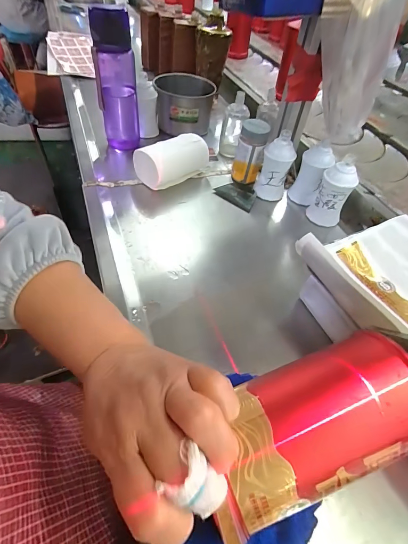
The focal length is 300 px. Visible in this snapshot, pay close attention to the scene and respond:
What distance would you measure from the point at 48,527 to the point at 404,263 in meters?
0.47

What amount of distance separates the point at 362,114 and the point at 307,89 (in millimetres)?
132

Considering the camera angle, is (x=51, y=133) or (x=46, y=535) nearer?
(x=46, y=535)

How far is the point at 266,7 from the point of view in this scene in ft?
1.21

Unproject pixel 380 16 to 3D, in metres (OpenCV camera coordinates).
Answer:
(0.208, -0.301, 0.348)

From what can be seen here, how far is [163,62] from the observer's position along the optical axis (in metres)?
0.91

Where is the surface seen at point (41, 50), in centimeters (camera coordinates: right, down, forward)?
(-109.6, -150.0, 200.0)

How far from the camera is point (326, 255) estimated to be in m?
0.31

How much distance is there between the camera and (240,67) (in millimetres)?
977

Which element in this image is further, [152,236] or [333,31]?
[152,236]

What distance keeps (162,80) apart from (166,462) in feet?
2.55

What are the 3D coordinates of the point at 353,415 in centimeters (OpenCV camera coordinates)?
(9.5, 9.2, 18.9)

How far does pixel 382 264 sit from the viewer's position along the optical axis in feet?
1.34

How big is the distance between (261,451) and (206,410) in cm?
6.2

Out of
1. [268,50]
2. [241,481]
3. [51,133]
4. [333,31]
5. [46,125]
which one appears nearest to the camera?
[241,481]

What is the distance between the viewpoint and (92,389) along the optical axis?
200mm

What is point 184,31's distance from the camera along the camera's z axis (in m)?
0.82

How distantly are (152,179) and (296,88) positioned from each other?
11.29 inches

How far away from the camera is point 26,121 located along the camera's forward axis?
1.14m

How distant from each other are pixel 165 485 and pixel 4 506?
110 millimetres

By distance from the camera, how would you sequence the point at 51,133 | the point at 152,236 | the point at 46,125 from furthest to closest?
1. the point at 51,133
2. the point at 46,125
3. the point at 152,236

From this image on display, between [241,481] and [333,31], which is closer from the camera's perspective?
[241,481]

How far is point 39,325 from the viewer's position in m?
0.23
